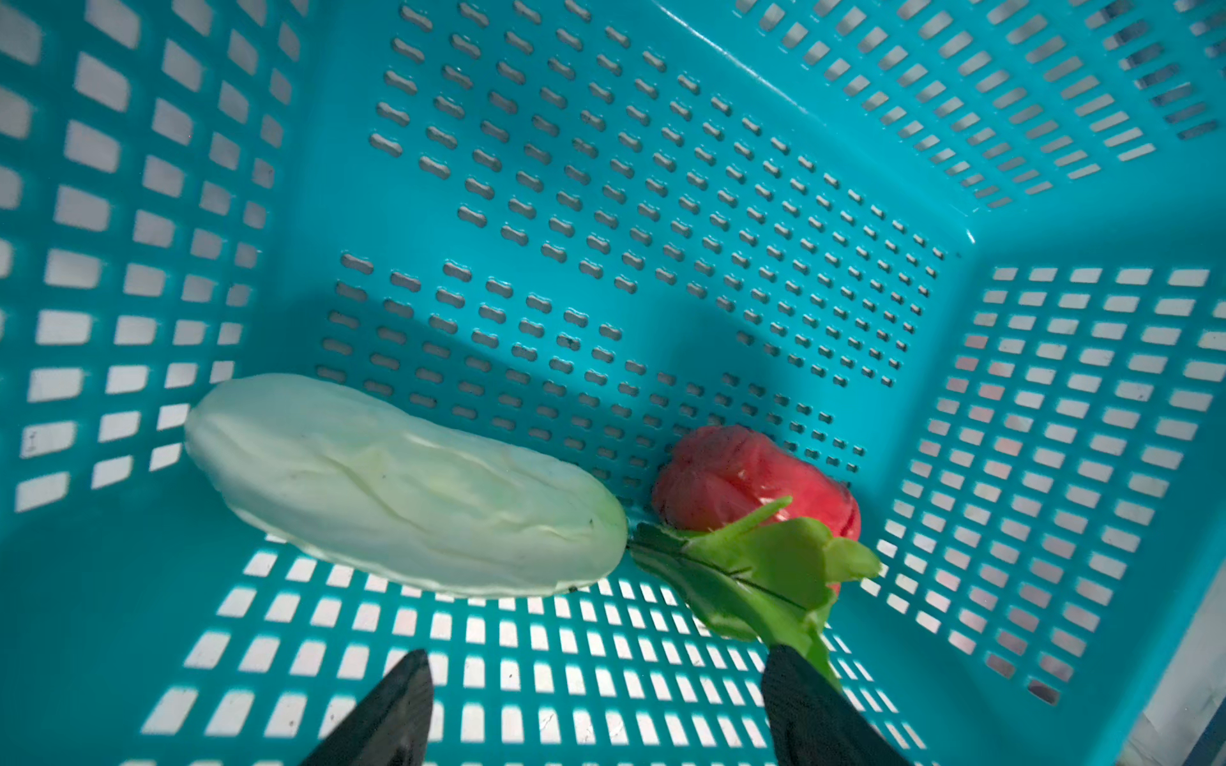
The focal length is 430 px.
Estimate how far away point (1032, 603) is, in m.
0.178
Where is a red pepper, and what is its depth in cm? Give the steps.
Pixel: (742, 473)
Endpoints: (659, 475), (845, 485)
Apparent size = sqrt((845 - 659)^2 + (485 - 475)^2) = 186 px
Actual size ≈ 7.3 cm
Depth = focal length * actual size / apparent size = 430 * 7.3 / 186 = 16.9 cm
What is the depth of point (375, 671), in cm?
11.8
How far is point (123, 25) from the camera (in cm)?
8.2
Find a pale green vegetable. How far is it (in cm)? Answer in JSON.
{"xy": [404, 484], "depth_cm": 11.8}
